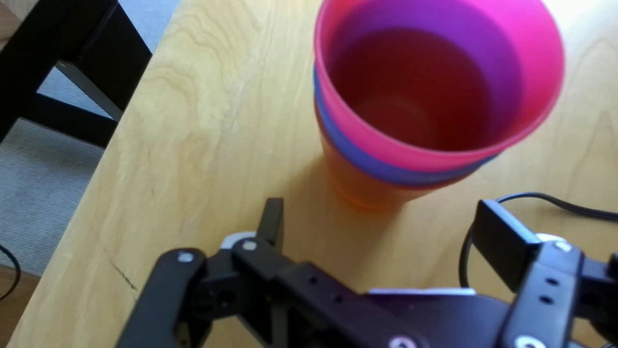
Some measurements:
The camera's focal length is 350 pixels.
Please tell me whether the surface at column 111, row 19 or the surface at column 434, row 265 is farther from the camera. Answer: surface at column 111, row 19
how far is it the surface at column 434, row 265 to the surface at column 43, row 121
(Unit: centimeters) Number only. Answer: 102.7
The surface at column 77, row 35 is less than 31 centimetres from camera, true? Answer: no
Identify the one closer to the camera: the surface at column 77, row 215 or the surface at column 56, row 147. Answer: surface at column 77, row 215
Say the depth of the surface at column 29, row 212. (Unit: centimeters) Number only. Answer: 90.6
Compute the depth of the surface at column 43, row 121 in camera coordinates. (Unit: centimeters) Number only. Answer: 88.8
